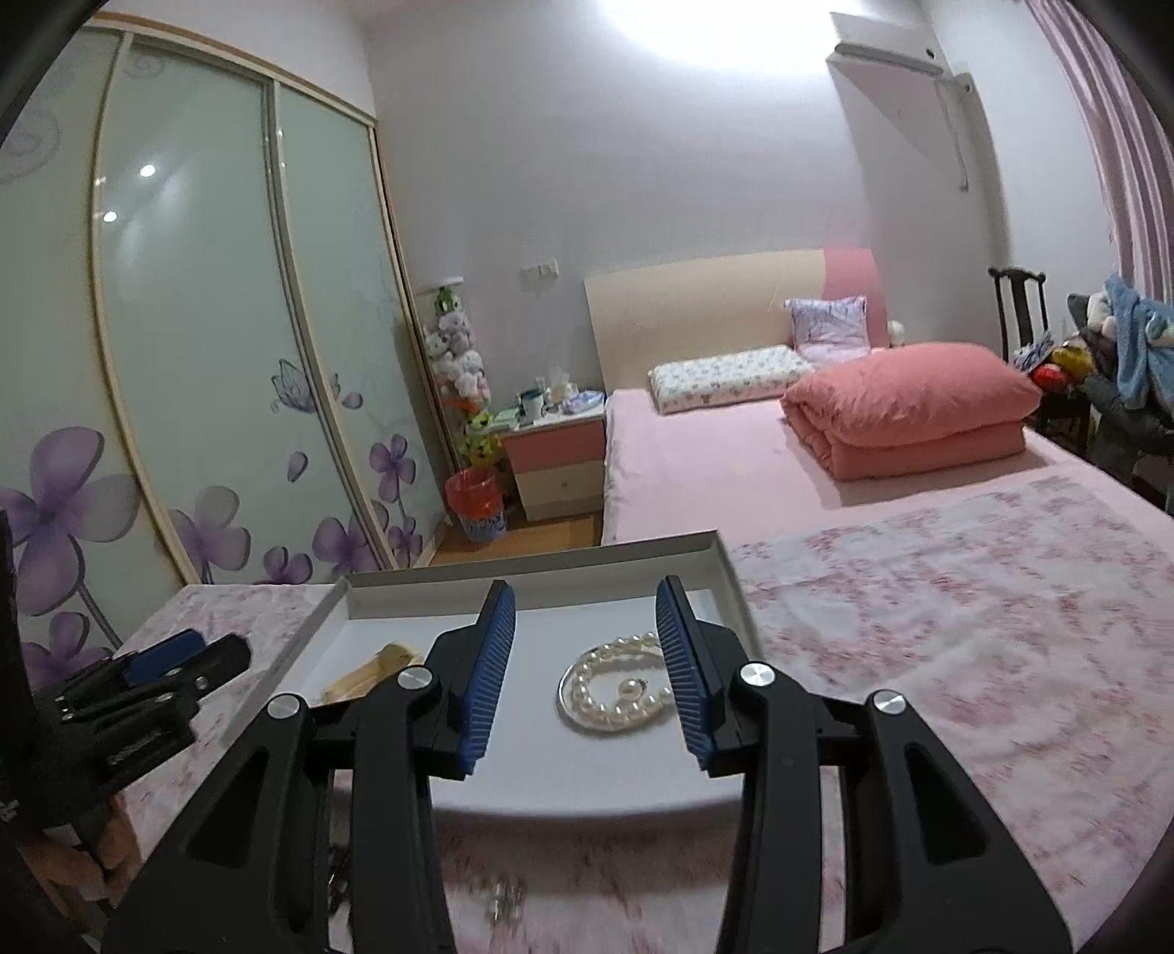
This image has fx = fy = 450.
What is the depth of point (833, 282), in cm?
183.4
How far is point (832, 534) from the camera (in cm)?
34.0
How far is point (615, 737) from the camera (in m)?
0.216
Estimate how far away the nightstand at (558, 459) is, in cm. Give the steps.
Physical span ≈ 47.9 cm
Edge pixels: (551, 413), (568, 515)
Apparent span = √((568 - 551)² + (515 - 413)²) = 103 px
Depth = focal length · physical span / apparent span = 450 · 47.9 / 103 = 209.3 cm
